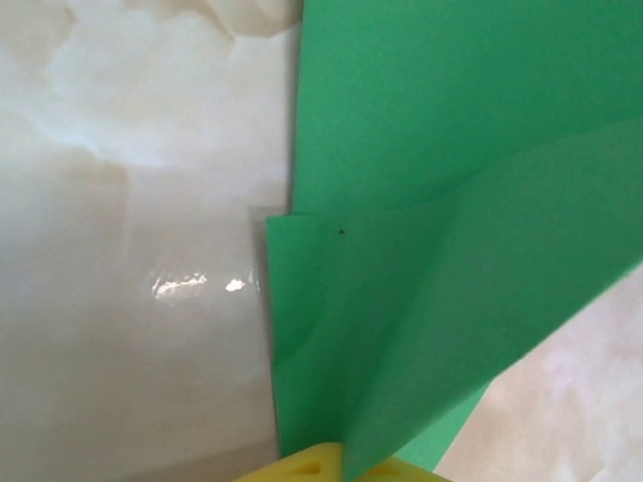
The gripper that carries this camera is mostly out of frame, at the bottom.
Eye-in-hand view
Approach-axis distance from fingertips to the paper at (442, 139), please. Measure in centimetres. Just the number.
3.9
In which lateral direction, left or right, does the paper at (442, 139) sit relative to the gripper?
right
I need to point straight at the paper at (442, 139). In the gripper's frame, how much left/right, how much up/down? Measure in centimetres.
2.1 to the right and 5.7 up
